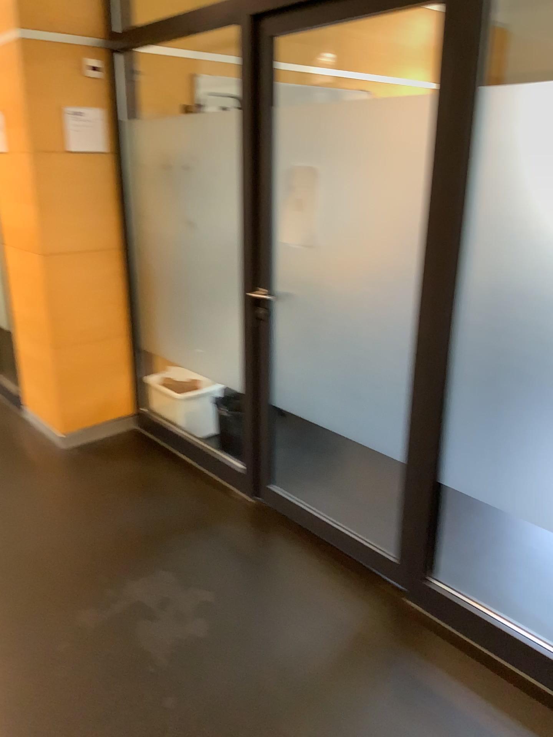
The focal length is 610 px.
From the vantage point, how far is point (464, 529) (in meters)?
2.53

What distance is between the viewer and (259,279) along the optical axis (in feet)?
8.16

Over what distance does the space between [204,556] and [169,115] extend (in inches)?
88.8

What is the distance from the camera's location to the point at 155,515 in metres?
2.81

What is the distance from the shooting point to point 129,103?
319 centimetres

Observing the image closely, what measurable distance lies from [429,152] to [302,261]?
74 centimetres

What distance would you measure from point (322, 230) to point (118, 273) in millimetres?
1466

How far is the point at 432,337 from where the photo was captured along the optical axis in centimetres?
197

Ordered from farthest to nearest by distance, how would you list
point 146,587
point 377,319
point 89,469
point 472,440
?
point 89,469 → point 146,587 → point 377,319 → point 472,440

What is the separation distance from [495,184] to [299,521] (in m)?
1.67

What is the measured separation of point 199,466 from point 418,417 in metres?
1.48

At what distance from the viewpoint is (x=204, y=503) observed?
115 inches

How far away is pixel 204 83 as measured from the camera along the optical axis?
3.35 m

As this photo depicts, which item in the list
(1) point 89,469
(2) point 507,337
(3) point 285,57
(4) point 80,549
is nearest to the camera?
(2) point 507,337

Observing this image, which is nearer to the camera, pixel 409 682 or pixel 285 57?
pixel 409 682

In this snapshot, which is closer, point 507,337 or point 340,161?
point 507,337

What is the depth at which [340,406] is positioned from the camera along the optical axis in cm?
244

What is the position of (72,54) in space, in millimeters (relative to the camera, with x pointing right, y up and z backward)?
(-1007, 1515, -3041)

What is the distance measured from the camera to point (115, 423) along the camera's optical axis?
11.8 ft

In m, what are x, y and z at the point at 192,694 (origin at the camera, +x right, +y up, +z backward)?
(-0.25, -1.02, -1.88)

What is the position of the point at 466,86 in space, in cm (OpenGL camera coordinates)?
(55, 79, -177)

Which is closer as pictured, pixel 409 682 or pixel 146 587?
pixel 409 682

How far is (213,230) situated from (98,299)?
89 cm
